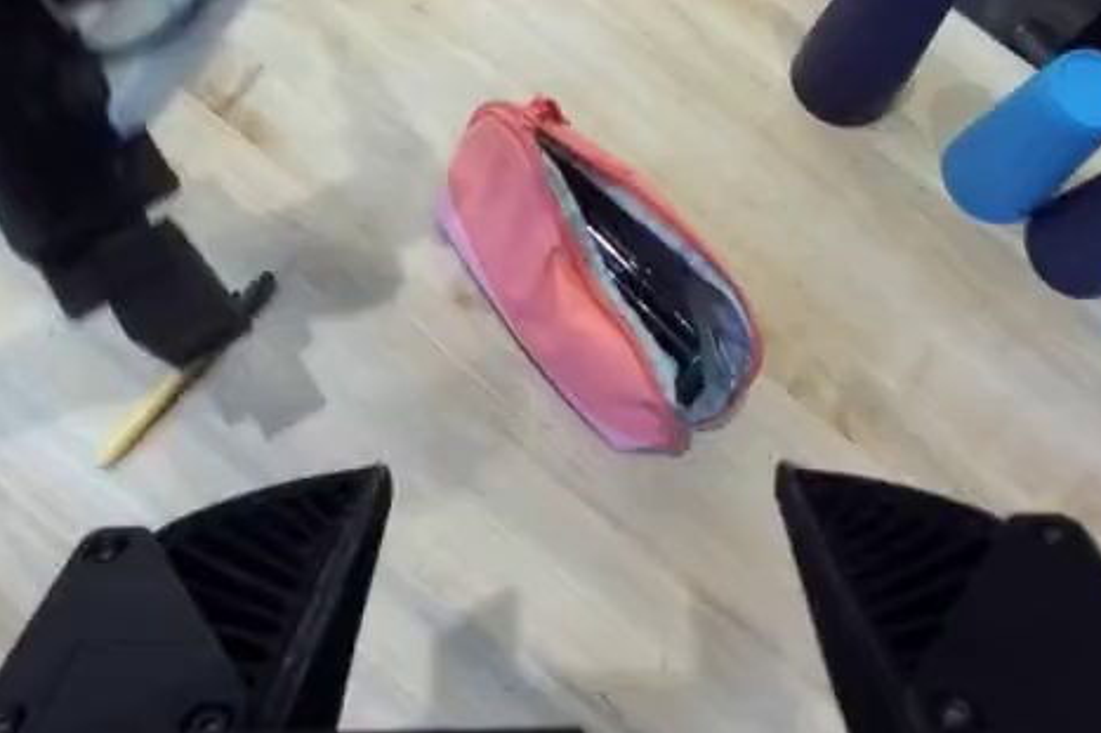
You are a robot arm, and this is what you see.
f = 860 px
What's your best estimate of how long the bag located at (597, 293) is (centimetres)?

~22.5 centimetres

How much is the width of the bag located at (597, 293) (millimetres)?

~119 millimetres

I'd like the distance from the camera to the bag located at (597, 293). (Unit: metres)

~0.473 metres

